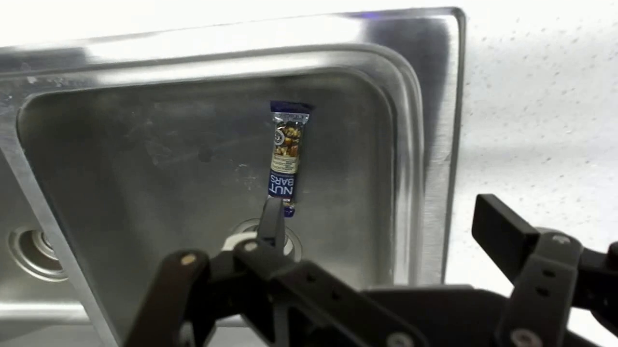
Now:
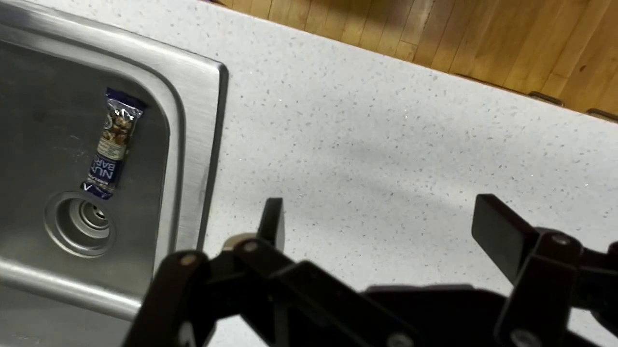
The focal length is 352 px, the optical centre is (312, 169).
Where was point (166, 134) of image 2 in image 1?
[389, 116]
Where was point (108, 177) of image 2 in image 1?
[289, 193]
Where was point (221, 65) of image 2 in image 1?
[454, 10]
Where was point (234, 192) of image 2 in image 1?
[484, 155]
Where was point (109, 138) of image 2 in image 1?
[282, 153]
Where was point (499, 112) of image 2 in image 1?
out of view
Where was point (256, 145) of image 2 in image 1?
[506, 91]
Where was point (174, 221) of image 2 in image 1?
[414, 209]
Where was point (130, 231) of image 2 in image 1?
[316, 241]
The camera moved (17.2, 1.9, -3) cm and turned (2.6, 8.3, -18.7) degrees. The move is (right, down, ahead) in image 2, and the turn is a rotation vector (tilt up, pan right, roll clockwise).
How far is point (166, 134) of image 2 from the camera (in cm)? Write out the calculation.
Same point in image 1: (389, 116)
Lens distortion: small
With the camera's turn undone = (389, 116) rotated by (-2.6, -8.3, 18.7) degrees = (347, 152)
Shift in x = 347 - 166 = 181 px
Pixels from centre = 347 - 312 = 35 px
Depth = (focal length · move right - pixels from centre · move ahead) / shift = (352 · 17.2 - 35 · (-3)) / 181 = (6054.4 - (-105)) / 181 = 6159.4 / 181 = 34.0 cm
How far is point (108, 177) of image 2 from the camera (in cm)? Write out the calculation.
Same point in image 1: (289, 193)
Lens distortion: small
With the camera's turn undone = (289, 193) rotated by (-2.6, -8.3, 18.7) degrees = (228, 192)
Shift in x = 228 - 108 = 120 px
Pixels from centre = 228 - 312 = -84 px
Depth = (focal length · move right - pixels from centre · move ahead) / shift = (352 · 17.2 - (-84) · (-3)) / 120 = (6054.4 - 252) / 120 = 5802.4 / 120 = 48.4 cm
